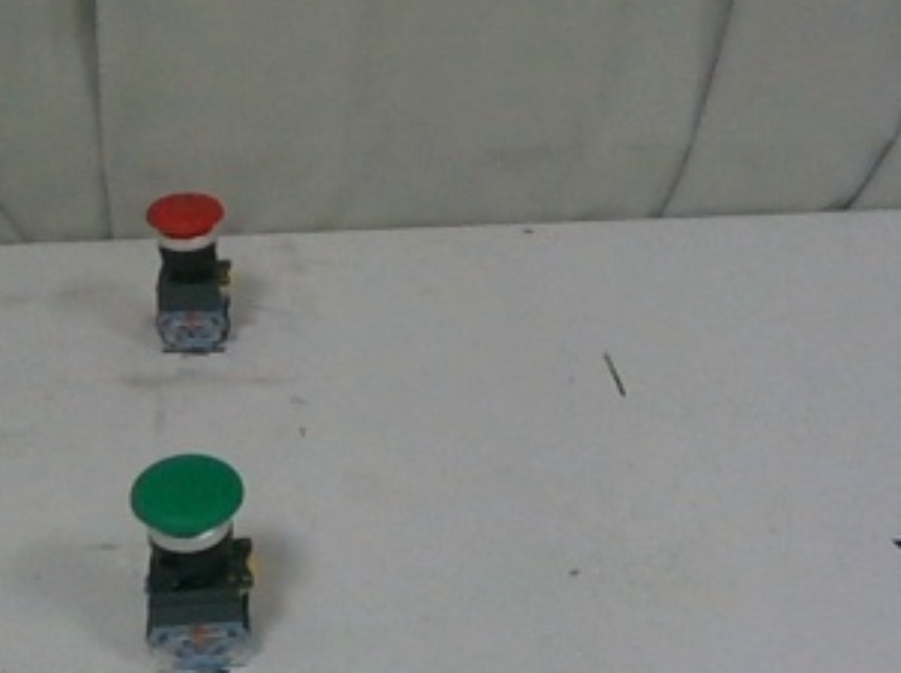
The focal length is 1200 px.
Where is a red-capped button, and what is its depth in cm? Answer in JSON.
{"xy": [181, 216], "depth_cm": 58.5}
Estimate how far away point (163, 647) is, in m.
0.419
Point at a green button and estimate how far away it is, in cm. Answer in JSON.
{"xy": [187, 495], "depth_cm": 40.1}
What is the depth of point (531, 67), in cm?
65.3
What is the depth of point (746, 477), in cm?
51.8
